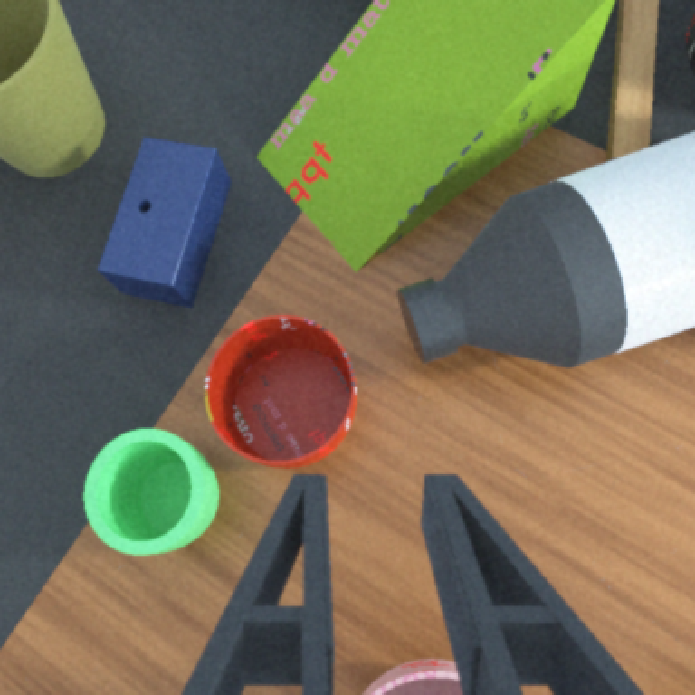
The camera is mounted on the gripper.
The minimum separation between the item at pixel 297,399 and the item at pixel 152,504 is 0.011 m.
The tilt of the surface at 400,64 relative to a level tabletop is 31°.
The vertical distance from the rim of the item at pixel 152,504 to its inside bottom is 0.036 m.
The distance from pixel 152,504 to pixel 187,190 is 0.133 m.
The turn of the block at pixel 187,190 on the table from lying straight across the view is 76°.
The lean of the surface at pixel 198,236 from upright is 1°.
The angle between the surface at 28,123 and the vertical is 9°.
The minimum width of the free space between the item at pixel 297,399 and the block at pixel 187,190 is 0.038 m.
